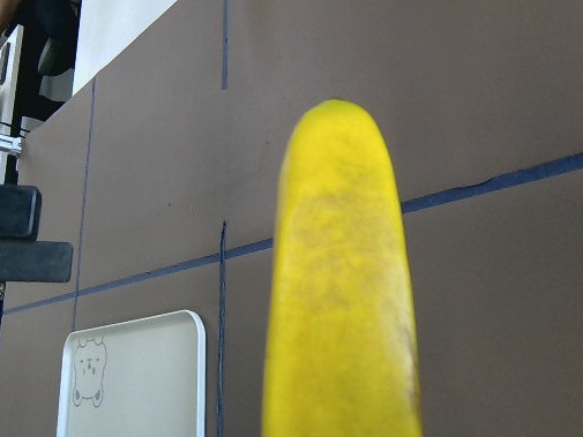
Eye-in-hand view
Q: dist the surface at <553, 99> to the surface at <461, 250>? Tell me briefly.
A: Roughly 0.117 m.
Q: Seen from the camera, which is farther off, the surface at <553, 99> or the surface at <74, 200>? Tell me briefly.
A: The farther one is the surface at <74, 200>.
Q: Is the surface at <300, 356> at less than 0.072 m from the camera? Return a boolean.
A: False
